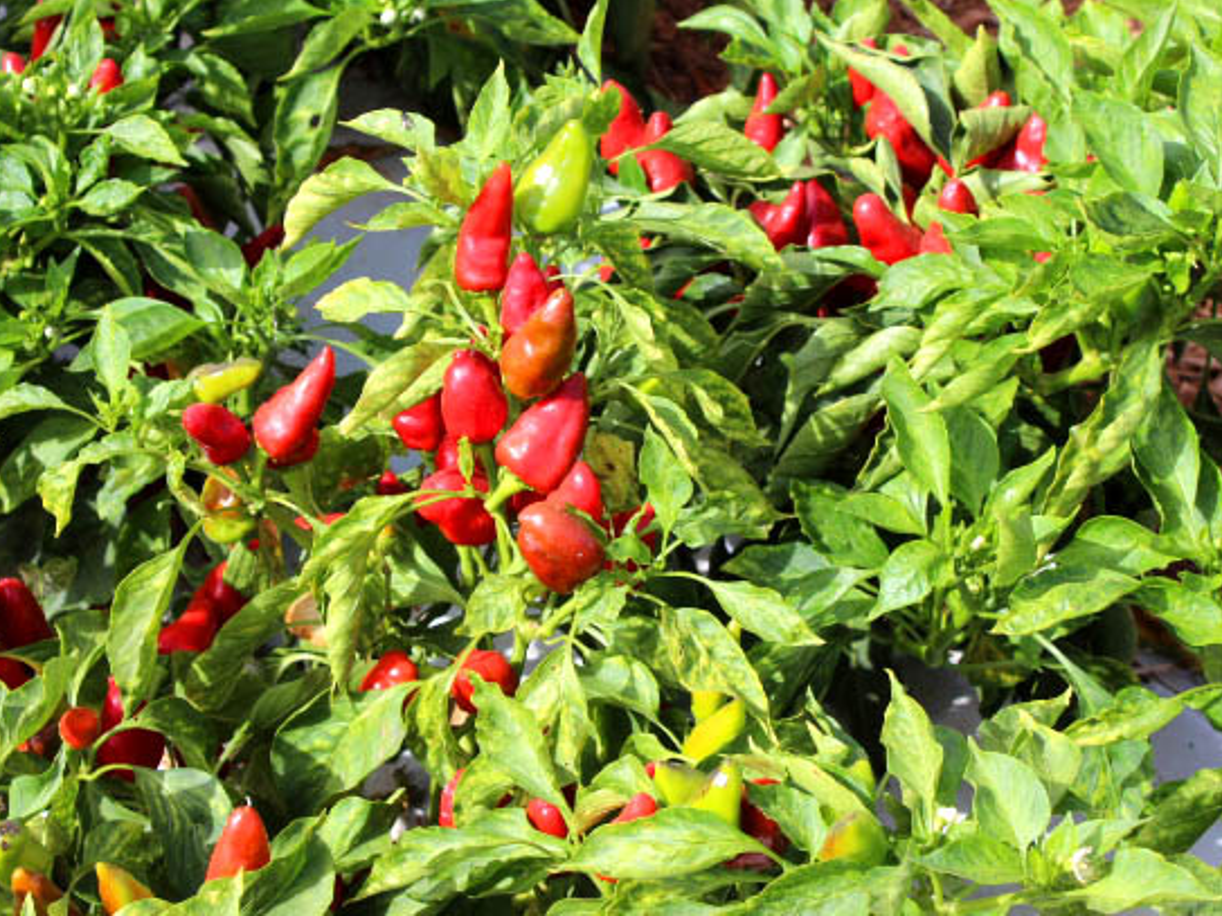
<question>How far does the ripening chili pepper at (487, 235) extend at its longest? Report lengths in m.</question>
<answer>0.048 m.</answer>
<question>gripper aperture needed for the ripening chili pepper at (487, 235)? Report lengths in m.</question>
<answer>0.019 m.</answer>
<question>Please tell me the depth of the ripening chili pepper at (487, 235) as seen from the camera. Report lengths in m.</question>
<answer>0.877 m.</answer>
